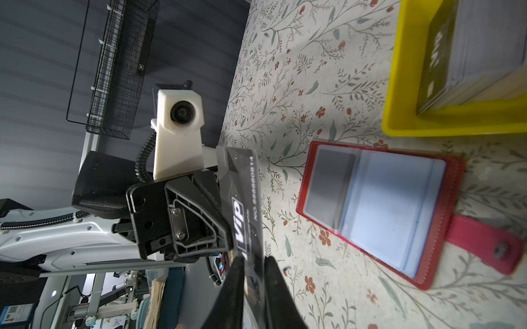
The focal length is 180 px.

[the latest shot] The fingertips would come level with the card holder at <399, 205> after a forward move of 7 cm.
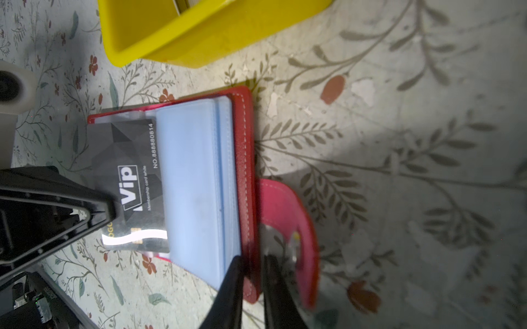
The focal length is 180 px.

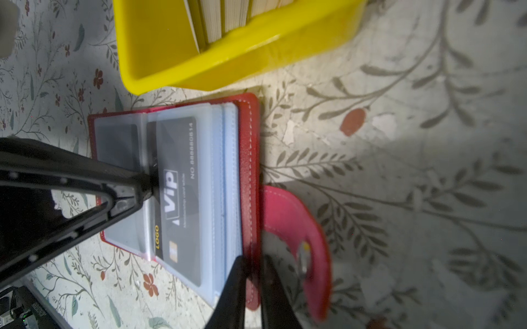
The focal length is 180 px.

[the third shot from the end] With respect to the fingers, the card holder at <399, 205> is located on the right.
